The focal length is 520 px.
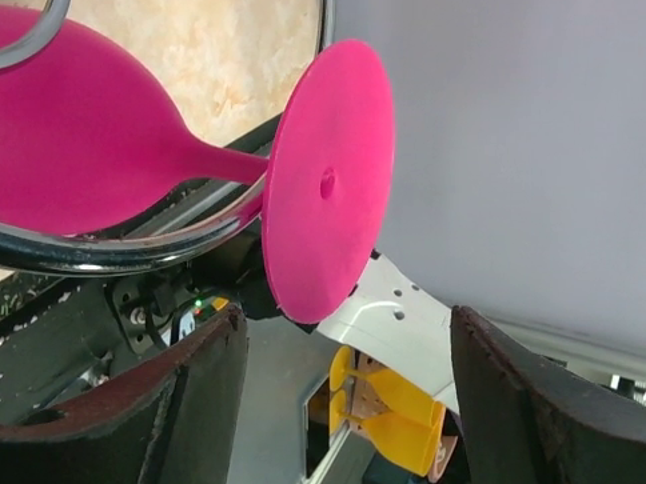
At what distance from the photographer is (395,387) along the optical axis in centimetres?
80.5

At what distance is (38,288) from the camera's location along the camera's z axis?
1.129 ft

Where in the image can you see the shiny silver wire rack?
[59, 254]

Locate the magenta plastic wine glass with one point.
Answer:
(326, 183)

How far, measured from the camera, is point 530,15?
0.54 m

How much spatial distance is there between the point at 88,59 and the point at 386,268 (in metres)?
0.27

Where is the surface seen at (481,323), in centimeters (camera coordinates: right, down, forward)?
(3.8, 2.0, 12.3)

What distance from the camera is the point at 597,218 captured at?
609 mm

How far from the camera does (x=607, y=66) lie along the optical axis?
1.736 feet

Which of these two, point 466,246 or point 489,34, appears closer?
point 489,34

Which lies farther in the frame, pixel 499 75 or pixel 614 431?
pixel 499 75

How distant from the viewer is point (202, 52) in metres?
0.43

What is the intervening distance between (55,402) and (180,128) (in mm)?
277

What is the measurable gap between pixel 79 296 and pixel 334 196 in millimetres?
284

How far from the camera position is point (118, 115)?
0.533 feet

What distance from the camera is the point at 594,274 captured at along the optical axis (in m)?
0.65

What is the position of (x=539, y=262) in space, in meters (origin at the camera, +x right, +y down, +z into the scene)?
(0.285, 0.026, 0.671)

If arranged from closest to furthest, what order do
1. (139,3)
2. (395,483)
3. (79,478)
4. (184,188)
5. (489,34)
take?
(79,478), (139,3), (184,188), (489,34), (395,483)

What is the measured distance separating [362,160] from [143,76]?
0.264 ft
